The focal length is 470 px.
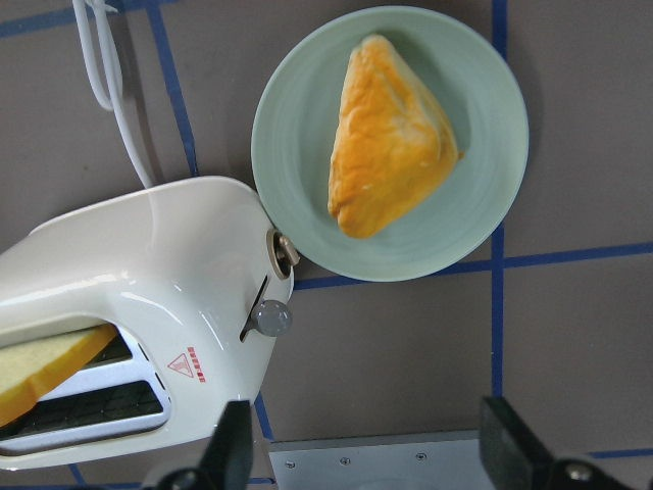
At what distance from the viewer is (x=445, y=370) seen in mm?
453

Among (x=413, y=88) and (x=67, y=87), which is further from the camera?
(x=67, y=87)

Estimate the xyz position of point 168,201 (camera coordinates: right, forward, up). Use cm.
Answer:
(-11.9, 34.1, 2.9)

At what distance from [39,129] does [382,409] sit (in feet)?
1.319

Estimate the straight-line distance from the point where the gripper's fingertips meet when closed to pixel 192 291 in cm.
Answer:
13.2

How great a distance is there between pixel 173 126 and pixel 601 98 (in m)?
0.316

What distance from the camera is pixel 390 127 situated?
0.313 meters

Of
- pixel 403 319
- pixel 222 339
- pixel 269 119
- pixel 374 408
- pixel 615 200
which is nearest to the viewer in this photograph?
pixel 222 339

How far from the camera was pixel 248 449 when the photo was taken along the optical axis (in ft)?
0.473

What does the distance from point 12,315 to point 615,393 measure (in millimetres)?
499

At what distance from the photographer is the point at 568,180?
1.188 feet

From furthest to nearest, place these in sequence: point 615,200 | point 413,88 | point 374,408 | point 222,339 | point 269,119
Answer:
1. point 374,408
2. point 615,200
3. point 269,119
4. point 413,88
5. point 222,339

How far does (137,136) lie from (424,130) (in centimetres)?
22.5

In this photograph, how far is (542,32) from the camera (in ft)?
1.042

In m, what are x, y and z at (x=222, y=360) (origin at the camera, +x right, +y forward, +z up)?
(-0.061, 0.262, -0.066)

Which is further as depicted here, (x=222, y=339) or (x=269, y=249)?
(x=269, y=249)

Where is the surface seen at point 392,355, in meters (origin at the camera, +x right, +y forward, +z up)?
(0.057, 0.451, -0.109)

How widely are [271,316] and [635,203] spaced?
29.5cm

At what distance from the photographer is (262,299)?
0.317 metres

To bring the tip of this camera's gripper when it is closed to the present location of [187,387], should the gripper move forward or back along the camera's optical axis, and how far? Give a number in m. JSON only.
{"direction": "forward", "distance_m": 0.110}

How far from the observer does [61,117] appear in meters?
0.372

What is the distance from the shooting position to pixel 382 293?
1.382ft

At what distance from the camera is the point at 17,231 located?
426 mm

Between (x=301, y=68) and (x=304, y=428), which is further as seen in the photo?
(x=304, y=428)

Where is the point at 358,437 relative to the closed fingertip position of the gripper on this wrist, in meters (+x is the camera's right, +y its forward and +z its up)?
(0.017, 0.344, -0.149)

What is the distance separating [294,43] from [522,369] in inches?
13.86

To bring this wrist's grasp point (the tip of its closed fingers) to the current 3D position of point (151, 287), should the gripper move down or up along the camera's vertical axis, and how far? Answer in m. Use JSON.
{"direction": "up", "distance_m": 0.036}
